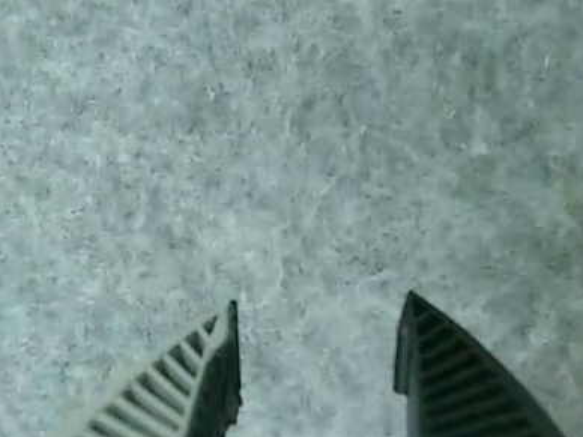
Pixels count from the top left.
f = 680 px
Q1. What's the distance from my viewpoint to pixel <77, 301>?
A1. 6.5 in.

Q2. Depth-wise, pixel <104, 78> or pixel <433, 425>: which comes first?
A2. Pixel <433, 425>.

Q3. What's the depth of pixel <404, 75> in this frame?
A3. 6.1 in.

